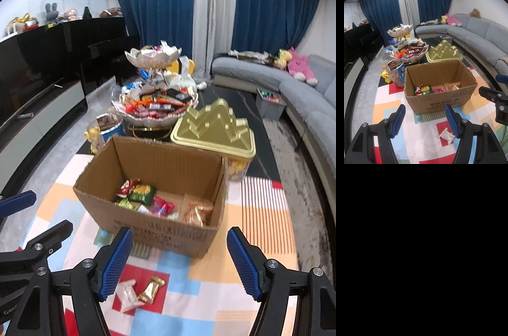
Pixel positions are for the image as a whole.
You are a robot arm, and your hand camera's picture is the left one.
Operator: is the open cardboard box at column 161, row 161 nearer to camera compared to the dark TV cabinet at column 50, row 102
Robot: yes
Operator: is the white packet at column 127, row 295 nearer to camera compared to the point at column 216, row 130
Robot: yes
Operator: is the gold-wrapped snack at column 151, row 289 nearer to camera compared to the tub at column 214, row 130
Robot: yes
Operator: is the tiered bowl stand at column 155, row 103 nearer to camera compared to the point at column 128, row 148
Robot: no
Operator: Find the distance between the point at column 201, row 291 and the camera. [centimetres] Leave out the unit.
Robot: 25.3
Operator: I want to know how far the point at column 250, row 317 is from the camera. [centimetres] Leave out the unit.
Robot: 19.9
